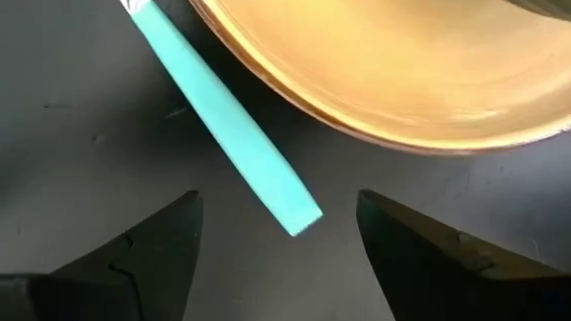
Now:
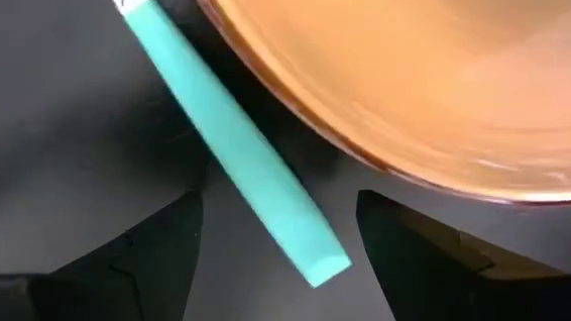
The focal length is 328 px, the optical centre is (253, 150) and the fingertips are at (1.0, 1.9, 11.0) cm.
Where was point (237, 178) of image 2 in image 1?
[227, 146]
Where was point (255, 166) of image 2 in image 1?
[243, 138]
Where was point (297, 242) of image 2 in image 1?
[277, 198]
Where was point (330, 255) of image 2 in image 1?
[305, 207]
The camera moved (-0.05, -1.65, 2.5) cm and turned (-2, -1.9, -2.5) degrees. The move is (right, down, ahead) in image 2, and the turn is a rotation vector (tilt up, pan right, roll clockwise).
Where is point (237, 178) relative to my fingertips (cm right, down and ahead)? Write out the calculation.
Same point in image 1: (227, 146)
Lens distortion: small
With the camera's turn undone = (227, 146) rotated by (2, 1.9, 2.5) degrees = (238, 134)
Shift in y = 134 - 178 = -44 px
Pixels from centre = 134 - 150 = -16 px
Depth = (focal length · move down - pixels from centre · move ahead) / shift = (328 · (-1.65) - (-16) · 2.5) / (-44) = (-541.2 - (-40)) / (-44) = -501.2 / (-44) = 11.4 cm
Right of the camera = (x - centre x) · depth / focal length = (237 - 253) · 11.4 / 328 = -0.6 cm
Down from the camera = (y - centre y) · depth / focal length = (178 - 150) · 11.4 / 328 = 1.0 cm
Offset = (right, down, depth) - fingertips = (-0.6, 1.0, 11.4) - (1.0, 1.9, 11.0) = (-1.6, -0.9, 0.4) cm
Between the fingers? maybe
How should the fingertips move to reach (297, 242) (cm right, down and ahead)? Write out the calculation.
Same point in image 1: (277, 198)
Lens distortion: small
With the camera's turn undone = (277, 198) rotated by (2, 1.9, 2.5) degrees = (286, 188)
Shift in y = 188 - 242 = -54 px
Pixels from centre = 188 - 150 = 38 px
Depth = (focal length · move down - pixels from centre · move ahead) / shift = (328 · (-1.65) - 38 · 2.5) / (-54) = (-541.2 - 95) / (-54) = -636.2 / (-54) = 11.8 cm
Right of the camera = (x - centre x) · depth / focal length = (297 - 253) · 11.8 / 328 = 1.6 cm
Down from the camera = (y - centre y) · depth / focal length = (242 - 150) · 11.8 / 328 = 3.3 cm
Offset = (right, down, depth) - fingertips = (1.6, 3.3, 11.8) - (1.0, 1.9, 11.0) = (0.6, 1.4, 0.8) cm
Between the fingers? maybe
